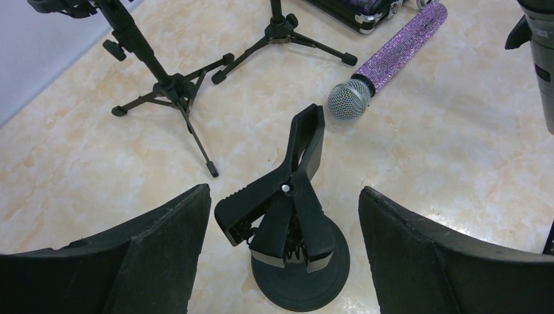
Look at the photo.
Compare the depth of the spring clip at (294, 196) and the purple glitter microphone at (392, 55). Which is farther? the purple glitter microphone
Depth to the spot at pixel (202, 117), please. Report lengths in cm. 40.9 cm
Could you estimate how far the spot at pixel (473, 92) is from the camera? Report lengths in cm. 38.4 cm
